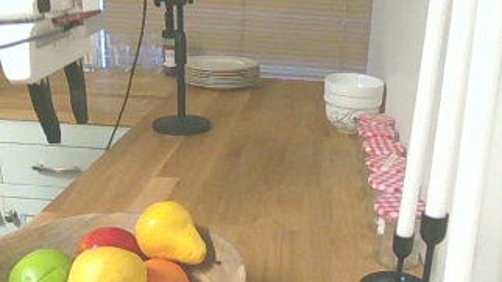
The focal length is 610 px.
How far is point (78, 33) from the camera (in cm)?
88.0
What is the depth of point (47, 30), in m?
0.80
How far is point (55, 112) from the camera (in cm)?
82.2
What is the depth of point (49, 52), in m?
0.80
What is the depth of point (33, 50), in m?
0.76
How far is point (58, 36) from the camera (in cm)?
82.3
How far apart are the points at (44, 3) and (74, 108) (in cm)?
19.1
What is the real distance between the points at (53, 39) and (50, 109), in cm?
9.3
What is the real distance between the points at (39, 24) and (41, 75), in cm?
6.7
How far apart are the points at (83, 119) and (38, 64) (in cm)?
15.7
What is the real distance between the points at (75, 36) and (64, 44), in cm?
3.6
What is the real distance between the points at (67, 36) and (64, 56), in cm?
3.2
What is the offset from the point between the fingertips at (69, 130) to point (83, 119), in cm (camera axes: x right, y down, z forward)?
0.9, -1.8, 3.5
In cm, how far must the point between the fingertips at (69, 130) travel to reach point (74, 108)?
4.6
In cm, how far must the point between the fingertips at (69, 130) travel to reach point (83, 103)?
4.9
